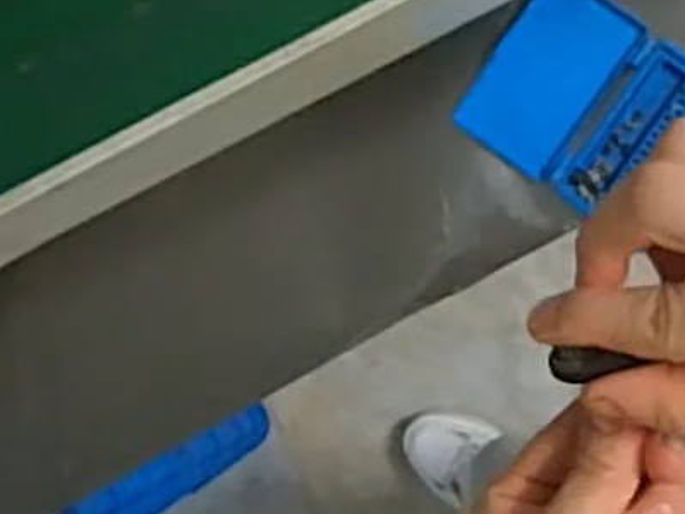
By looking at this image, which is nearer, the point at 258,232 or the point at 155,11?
the point at 155,11

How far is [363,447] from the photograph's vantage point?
55.77 inches

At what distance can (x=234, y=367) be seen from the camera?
0.665m

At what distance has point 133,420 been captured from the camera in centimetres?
68.0

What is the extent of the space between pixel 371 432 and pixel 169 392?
765 millimetres

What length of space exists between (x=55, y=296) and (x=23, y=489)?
0.383 ft

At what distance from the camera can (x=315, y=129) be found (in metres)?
0.628

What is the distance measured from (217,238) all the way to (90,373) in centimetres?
10.9

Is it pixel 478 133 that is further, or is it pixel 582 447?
pixel 478 133

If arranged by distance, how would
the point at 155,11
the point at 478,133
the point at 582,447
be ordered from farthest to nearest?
the point at 478,133 → the point at 155,11 → the point at 582,447

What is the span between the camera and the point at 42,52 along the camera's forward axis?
1.778 feet

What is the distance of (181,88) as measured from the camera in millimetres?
526

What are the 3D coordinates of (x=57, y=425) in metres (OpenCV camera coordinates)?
(-0.158, 0.095, 0.687)

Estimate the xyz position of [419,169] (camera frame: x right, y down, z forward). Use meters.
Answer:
(0.043, -0.048, 0.631)

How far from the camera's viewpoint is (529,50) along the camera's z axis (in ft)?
2.013

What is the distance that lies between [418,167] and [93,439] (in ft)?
0.790

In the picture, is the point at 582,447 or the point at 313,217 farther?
the point at 313,217

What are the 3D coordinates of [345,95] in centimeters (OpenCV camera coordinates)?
(0.3, -8.6, 62.5)

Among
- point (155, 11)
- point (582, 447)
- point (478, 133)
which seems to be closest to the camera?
point (582, 447)

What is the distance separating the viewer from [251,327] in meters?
0.658

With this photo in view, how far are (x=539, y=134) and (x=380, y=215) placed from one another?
9.8 centimetres

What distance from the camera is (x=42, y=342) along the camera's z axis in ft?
2.235

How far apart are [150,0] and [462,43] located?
173 millimetres
